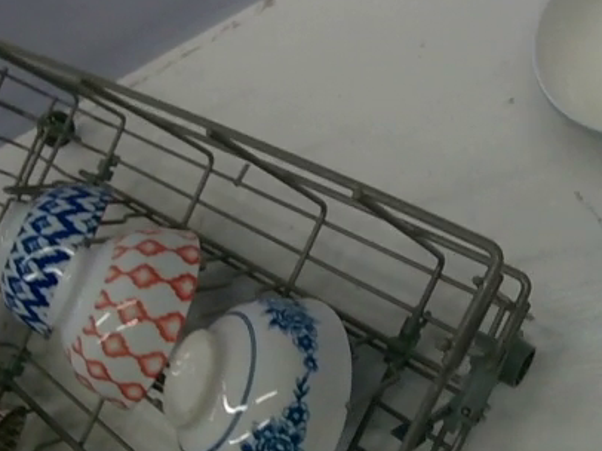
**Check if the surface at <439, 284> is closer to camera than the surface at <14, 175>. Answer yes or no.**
Yes.

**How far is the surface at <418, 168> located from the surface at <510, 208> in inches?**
The distance is about 2.4 inches.

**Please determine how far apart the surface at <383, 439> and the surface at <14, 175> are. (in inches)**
About 16.0 inches.

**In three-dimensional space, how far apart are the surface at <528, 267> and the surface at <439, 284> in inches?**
2.0 inches

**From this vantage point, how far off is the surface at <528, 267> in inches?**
About 12.3 inches from the camera.

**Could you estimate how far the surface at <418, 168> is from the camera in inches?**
That's 13.8 inches.

